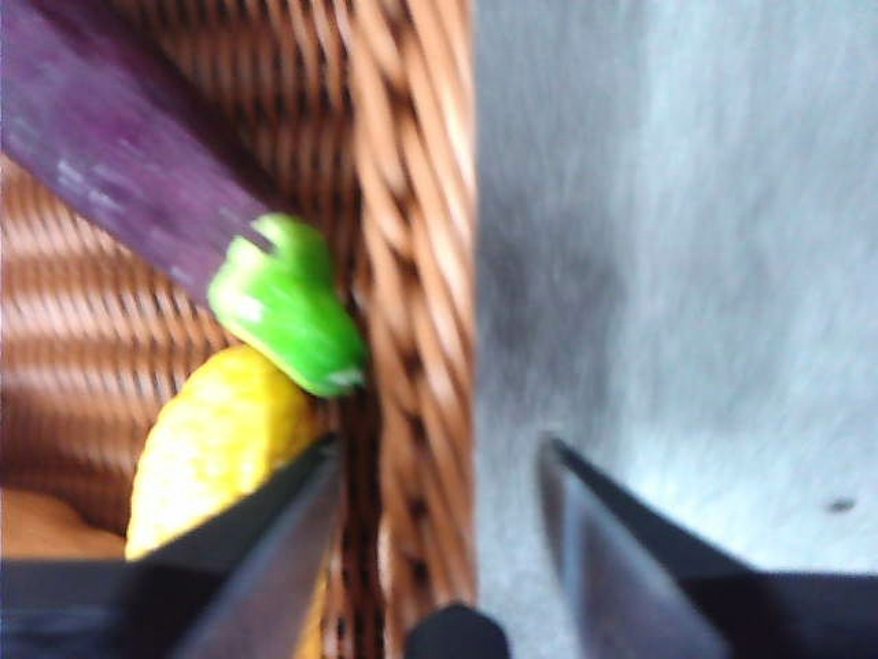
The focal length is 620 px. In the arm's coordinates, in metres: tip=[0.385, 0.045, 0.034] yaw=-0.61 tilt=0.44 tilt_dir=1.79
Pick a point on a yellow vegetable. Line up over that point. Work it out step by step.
Yellow vegetable: pixel (221, 427)
Spot straight below the gripper: (449, 446)
Offset right in the image: about -0.040 m
Offset up in the image: about 0.006 m
Image right, in the arm's axes = (cos(yaw), sin(yaw)) = (cos(-0.61), sin(-0.61)) = (0.820, -0.573)
Image up, in the arm's axes = (-sin(yaw), cos(yaw)) = (0.573, 0.820)
Move = offset right * image right + offset up * image up = -0.040 * (0.820, -0.573) + 0.006 * (0.573, 0.820) = (-0.029, 0.028) m
Target = tip + move = (0.385, 0.045) + (-0.029, 0.028) = (0.356, 0.073) m
Length of the move = sqrt((-0.029)^2 + 0.028^2) = 0.040 m
Lined up before moving (within 0.02 m)? 0.040 >= 0.02, so no
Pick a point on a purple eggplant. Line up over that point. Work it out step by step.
Purple eggplant: pixel (111, 153)
Spot straight below the gripper: (449, 446)
Offset right in the image: about -0.057 m
Offset up in the image: about 0.059 m
Image right, in the arm's axes = (cos(yaw), sin(yaw)) = (cos(-0.61), sin(-0.61)) = (0.820, -0.573)
Image up, in the arm's axes = (-sin(yaw), cos(yaw)) = (0.573, 0.820)
Move = offset right * image right + offset up * image up = -0.057 * (0.820, -0.573) + 0.059 * (0.573, 0.820) = (-0.013, 0.081) m
Target = tip + move = (0.385, 0.045) + (-0.013, 0.081) = (0.372, 0.126) m
Length of the move = sqrt((-0.013)^2 + 0.081^2) = 0.082 m
Lined up before moving (within 0.02 m)? 0.082 >= 0.02, so no
